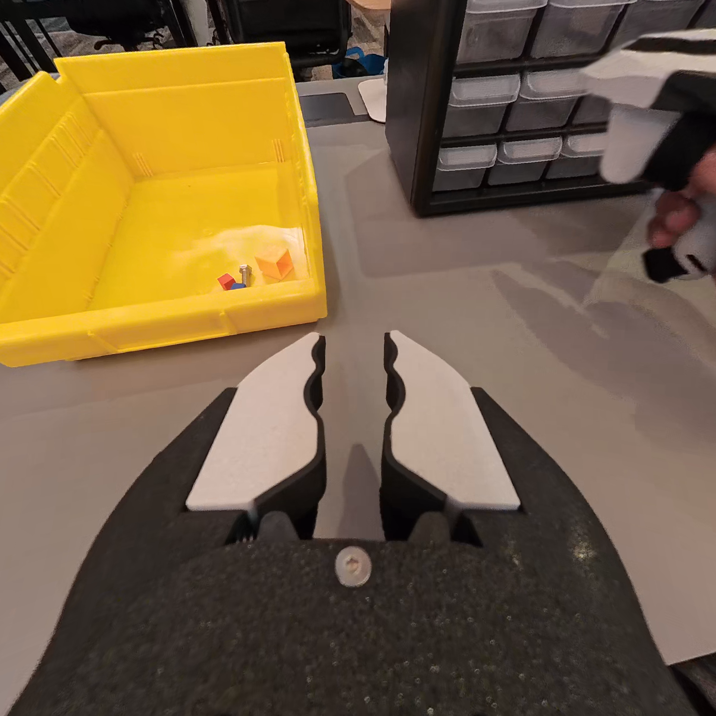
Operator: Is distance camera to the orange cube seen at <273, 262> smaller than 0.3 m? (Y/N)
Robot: Y.
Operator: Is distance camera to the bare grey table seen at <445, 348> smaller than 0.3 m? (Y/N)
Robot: Y.
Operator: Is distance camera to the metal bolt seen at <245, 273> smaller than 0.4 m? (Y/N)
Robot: Y.
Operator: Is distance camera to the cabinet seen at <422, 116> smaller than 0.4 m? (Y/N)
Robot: Y.
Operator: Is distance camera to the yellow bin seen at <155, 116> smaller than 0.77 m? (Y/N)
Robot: Y.
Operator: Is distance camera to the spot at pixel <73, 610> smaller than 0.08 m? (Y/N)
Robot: Y.
